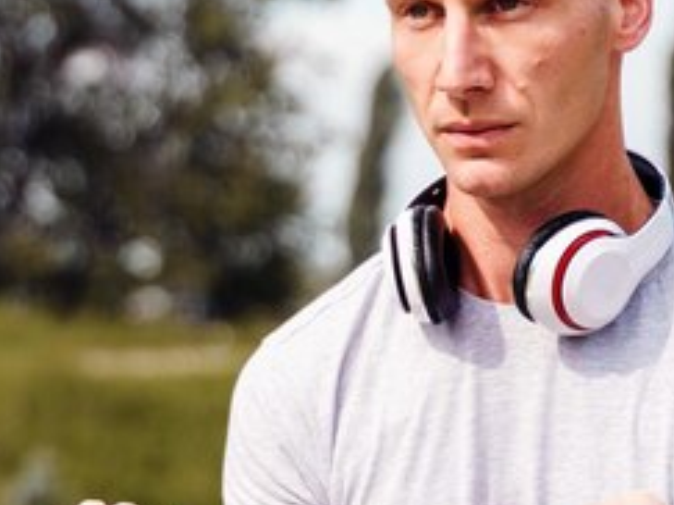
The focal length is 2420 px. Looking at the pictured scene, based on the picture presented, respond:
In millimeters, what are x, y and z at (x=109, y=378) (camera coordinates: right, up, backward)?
(-1989, -1104, -21112)

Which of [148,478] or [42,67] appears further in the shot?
[42,67]

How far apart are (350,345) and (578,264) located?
1.06 ft

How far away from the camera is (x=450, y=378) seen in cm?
258

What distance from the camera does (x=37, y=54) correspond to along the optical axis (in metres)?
36.8

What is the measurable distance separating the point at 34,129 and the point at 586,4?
35070mm

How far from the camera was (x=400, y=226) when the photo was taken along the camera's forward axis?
2.61 meters

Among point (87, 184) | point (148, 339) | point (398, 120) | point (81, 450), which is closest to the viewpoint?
point (81, 450)

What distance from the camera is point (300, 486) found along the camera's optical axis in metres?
2.64

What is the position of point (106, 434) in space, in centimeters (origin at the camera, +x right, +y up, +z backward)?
(-196, -155, -2052)

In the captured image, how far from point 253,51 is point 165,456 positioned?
1609cm

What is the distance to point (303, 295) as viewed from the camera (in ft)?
119

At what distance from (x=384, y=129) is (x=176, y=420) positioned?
37.6 feet

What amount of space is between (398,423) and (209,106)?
110ft

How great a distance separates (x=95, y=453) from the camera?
2026 cm

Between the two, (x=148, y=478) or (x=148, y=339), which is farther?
(x=148, y=339)

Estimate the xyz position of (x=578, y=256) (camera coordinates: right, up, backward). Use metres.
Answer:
(0.24, 0.00, -2.47)

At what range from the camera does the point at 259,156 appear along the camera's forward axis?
35870mm

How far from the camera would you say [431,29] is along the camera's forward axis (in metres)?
2.53

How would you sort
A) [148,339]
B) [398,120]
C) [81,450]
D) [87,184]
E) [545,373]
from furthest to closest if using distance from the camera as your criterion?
[87,184] > [398,120] > [148,339] > [81,450] > [545,373]

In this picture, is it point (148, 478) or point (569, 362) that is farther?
point (148, 478)

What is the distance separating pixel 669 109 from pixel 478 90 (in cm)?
2220

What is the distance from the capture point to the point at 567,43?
2502 millimetres
